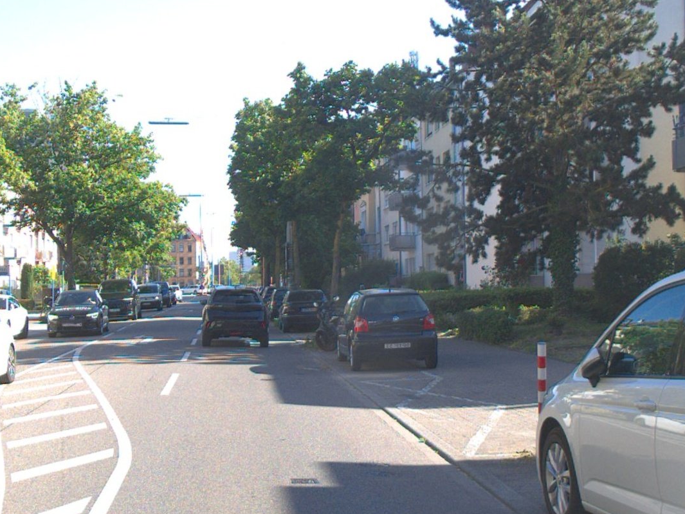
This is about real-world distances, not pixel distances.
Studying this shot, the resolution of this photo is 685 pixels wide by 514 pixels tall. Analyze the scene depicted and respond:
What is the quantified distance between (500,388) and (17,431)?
741 cm

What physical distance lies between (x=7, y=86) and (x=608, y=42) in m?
37.1

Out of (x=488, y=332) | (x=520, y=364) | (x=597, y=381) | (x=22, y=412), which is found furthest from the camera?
(x=488, y=332)

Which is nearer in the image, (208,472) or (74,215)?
(208,472)

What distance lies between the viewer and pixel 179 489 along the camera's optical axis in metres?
7.97

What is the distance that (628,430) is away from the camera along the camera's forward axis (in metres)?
5.74

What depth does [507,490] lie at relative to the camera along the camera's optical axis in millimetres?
8020

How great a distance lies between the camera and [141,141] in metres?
53.1

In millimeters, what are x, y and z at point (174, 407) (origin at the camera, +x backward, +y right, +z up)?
(-13218, -2158, -1845)

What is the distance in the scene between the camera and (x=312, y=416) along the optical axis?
40.8 ft

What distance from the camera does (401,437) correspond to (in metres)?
10.9

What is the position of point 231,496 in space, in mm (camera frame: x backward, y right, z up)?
(-7628, -820, -1690)

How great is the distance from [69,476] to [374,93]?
1863 cm

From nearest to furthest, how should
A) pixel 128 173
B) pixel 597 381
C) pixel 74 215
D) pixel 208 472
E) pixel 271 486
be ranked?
1. pixel 597 381
2. pixel 271 486
3. pixel 208 472
4. pixel 74 215
5. pixel 128 173

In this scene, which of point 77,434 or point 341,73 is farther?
point 341,73

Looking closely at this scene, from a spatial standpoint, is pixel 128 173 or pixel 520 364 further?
pixel 128 173

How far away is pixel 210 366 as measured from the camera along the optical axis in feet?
65.9

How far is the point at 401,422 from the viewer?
12.0m

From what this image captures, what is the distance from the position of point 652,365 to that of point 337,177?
66.9 ft

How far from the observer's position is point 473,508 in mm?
7477

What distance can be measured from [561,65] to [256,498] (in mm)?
17885

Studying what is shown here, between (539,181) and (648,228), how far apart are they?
10.8 ft

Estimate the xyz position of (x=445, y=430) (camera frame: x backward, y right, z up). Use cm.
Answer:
(-1125, 110, -177)
